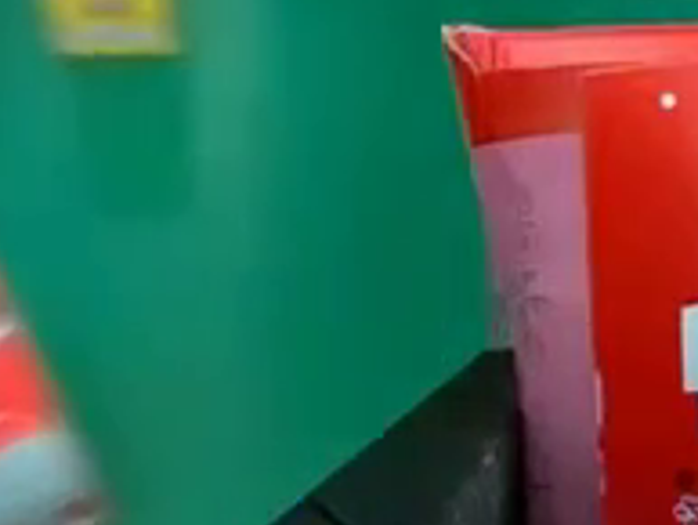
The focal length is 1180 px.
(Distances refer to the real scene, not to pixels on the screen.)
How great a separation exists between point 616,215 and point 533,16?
49.2 cm

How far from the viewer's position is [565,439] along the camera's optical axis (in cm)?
8.8

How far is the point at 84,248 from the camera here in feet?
1.626

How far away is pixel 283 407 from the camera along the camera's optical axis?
1.528 feet

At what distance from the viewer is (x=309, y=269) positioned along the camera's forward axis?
19.40 inches

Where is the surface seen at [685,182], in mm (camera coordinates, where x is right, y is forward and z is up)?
(24, 80, 6)

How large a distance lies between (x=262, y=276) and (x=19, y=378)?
0.162m

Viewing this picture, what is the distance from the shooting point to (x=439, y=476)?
0.081 meters

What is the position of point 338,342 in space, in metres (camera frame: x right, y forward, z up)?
(-0.002, 0.479, -0.031)

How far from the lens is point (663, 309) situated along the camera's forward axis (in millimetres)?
83

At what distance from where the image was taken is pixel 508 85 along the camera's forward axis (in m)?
0.086

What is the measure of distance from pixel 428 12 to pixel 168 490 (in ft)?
0.806

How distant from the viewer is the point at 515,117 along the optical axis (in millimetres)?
86

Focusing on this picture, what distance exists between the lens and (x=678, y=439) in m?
0.084

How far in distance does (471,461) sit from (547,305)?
0.043 ft

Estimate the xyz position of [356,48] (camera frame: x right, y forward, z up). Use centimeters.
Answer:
(0.6, 54.4, 9.7)
